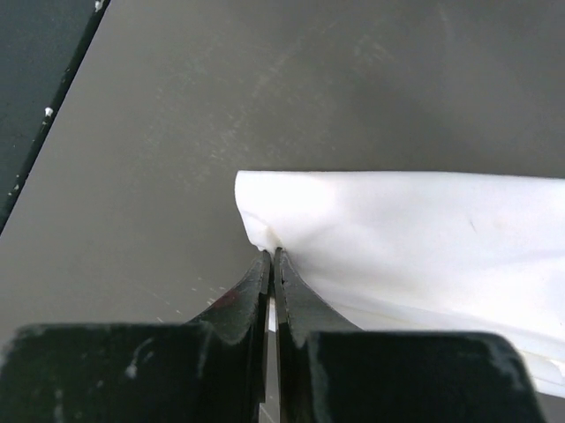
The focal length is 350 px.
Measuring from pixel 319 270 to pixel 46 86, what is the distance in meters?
0.147

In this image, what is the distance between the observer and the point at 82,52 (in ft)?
0.479

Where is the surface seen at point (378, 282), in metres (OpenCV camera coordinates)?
(0.041, 0.029, 0.147)

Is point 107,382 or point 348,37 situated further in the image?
point 348,37

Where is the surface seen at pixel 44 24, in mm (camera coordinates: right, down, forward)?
(-100, -80, 144)

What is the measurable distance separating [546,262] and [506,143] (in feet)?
0.153

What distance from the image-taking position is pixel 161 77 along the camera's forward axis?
0.143 meters

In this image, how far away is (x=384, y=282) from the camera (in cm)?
14.6

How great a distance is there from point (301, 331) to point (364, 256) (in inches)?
3.13

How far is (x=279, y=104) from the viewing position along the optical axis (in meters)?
0.137

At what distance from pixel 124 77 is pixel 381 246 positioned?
130 millimetres

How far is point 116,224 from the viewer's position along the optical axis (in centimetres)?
16.9

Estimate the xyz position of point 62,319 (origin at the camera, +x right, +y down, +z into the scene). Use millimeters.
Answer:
(-126, 60, 196)

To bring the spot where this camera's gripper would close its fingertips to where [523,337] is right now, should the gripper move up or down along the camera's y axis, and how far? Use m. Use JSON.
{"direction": "down", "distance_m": 0.029}

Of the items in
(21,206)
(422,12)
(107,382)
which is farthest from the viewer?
(21,206)

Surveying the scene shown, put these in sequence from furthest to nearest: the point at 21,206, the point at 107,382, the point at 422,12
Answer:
1. the point at 21,206
2. the point at 422,12
3. the point at 107,382

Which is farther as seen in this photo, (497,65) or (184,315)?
(184,315)

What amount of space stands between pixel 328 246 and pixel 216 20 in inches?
3.95

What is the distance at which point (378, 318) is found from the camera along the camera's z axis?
15.3cm

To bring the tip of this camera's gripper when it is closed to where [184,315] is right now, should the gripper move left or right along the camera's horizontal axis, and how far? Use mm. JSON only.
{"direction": "left", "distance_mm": 47}

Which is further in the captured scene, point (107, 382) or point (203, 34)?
point (203, 34)

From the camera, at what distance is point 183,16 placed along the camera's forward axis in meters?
0.134

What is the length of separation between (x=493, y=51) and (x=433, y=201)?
0.055 m

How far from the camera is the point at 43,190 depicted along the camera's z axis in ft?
0.564

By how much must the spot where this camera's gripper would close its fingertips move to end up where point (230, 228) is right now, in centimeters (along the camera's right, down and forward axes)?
(-2.0, -1.4, 0.8)

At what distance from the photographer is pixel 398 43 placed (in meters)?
0.122

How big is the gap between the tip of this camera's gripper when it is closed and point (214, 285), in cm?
3.8
